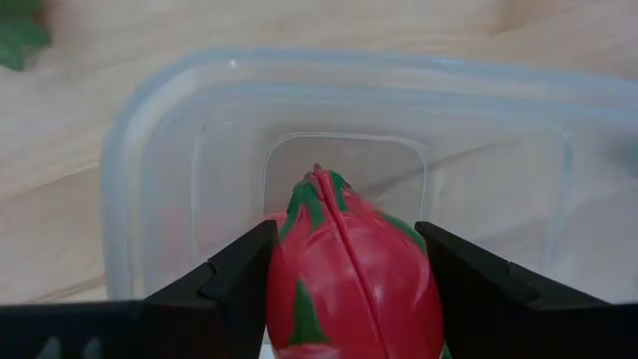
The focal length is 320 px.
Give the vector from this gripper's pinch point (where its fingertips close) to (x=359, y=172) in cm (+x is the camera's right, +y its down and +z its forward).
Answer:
(0.8, -2.4, 4.5)

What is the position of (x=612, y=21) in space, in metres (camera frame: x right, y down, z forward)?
(0.137, -0.076, 0.151)

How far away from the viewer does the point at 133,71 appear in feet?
0.43

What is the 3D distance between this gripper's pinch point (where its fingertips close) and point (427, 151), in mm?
71

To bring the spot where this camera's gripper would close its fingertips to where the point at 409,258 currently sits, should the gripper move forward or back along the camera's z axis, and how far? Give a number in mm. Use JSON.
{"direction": "back", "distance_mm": 30}

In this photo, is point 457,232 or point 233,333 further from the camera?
point 457,232

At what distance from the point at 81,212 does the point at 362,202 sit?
0.13 metres

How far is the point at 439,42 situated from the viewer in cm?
14.4

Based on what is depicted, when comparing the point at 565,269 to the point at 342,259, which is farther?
the point at 565,269

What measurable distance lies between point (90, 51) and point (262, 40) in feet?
0.23

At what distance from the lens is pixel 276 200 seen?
0.499ft

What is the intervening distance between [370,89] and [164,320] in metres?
0.13

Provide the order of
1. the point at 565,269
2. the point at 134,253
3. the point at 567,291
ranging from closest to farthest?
the point at 567,291, the point at 134,253, the point at 565,269

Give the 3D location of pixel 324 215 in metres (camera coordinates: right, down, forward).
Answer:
(0.001, 0.009, 0.085)

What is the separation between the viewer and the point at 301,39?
136 millimetres

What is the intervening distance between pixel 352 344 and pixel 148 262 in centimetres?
12.1

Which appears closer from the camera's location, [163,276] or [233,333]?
[233,333]

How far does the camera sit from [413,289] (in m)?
0.08

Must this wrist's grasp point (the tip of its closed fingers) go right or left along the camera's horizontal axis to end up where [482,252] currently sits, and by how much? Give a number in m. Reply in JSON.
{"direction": "right", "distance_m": 0.030}

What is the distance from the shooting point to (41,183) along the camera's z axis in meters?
0.14

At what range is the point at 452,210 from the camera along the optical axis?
0.17 metres

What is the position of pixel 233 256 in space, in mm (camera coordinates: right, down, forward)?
(-21, 18, 78)

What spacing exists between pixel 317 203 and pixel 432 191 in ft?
0.30

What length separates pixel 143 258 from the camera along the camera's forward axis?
15.2 cm

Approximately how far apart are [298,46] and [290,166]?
52mm

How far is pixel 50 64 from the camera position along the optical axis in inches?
5.01

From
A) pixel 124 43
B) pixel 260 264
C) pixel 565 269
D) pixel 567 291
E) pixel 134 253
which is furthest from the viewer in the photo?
pixel 565 269
